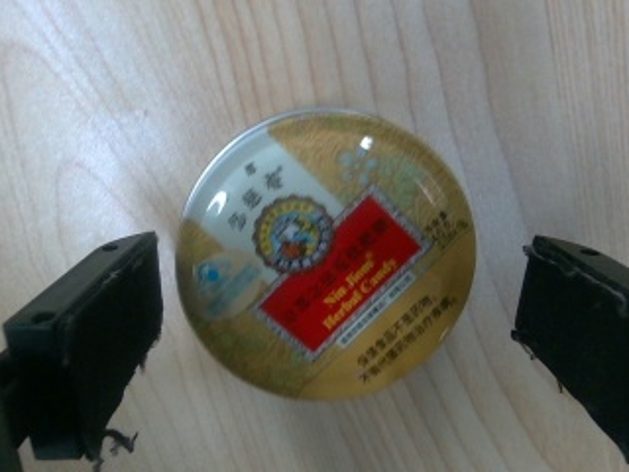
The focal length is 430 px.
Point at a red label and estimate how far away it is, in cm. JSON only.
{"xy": [319, 297], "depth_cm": 10.0}
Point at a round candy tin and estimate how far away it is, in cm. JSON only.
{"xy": [327, 256], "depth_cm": 9.7}
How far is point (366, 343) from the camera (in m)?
0.104
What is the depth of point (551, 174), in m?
0.122
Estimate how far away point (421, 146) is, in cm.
9.4
